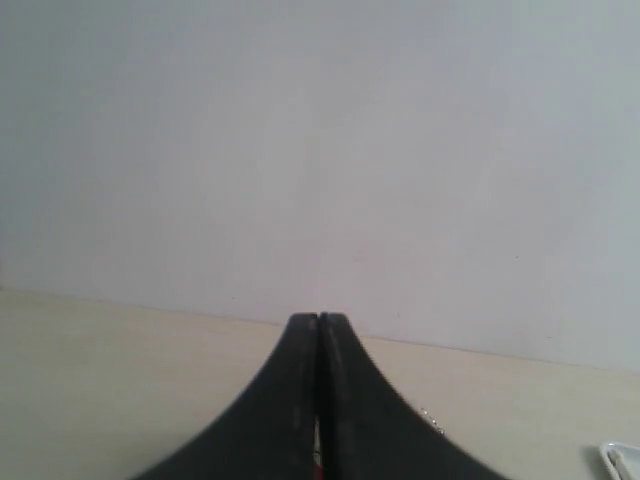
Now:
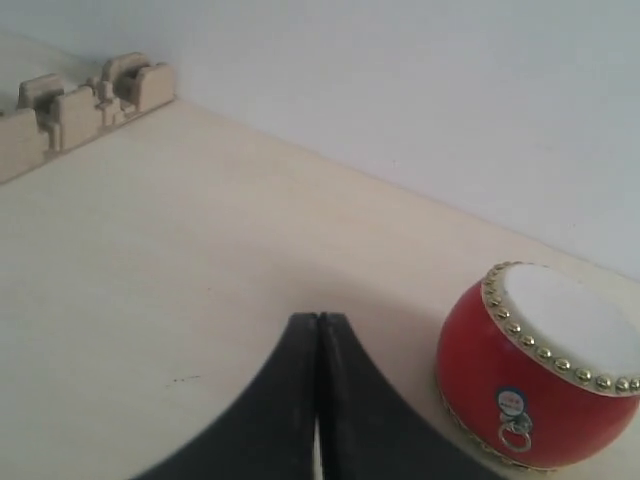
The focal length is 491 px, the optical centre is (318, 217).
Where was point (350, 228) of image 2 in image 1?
[197, 380]
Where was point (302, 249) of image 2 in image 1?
[147, 421]
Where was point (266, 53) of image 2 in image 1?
[85, 229]
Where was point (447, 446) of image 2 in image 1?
on the gripper
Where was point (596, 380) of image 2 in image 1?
out of view
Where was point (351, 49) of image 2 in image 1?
[166, 211]
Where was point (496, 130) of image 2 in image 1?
[311, 252]
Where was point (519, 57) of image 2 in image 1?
[310, 193]
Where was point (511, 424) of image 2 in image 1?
out of view
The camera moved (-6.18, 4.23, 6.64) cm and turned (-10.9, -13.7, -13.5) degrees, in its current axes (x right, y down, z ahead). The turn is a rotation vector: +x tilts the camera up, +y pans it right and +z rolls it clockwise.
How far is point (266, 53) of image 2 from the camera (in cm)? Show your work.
Match in image 1: (85, 229)
Lens distortion: small
With the camera's turn undone = (85, 229) rotated by (10.9, 13.7, 13.5) degrees = (226, 99)
Disparity in y = 99 - 53 = 46 px
Pixels from centre = 99 - 217 = -118 px
Depth = (focal length * move down - pixels from centre * move ahead) / disparity = (491 * 4.23 - (-118) * 6.64) / 46 = (2076.93 - (-783.52)) / 46 = 2860.45 / 46 = 62.2 cm
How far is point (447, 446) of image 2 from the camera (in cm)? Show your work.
Match in image 1: it moves with the camera, so can't triangulate
Depth by eye ≈ 6.7 cm
